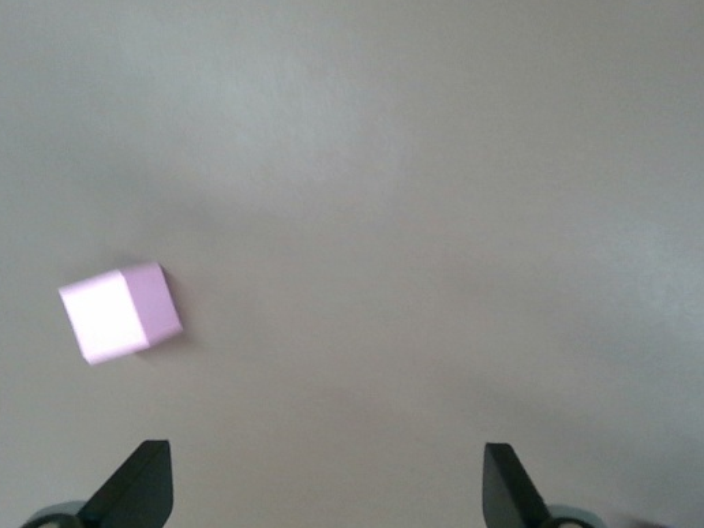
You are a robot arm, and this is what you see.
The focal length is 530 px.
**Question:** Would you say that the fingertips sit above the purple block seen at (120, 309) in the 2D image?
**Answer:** no

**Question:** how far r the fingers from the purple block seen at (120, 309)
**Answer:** 32.3 cm

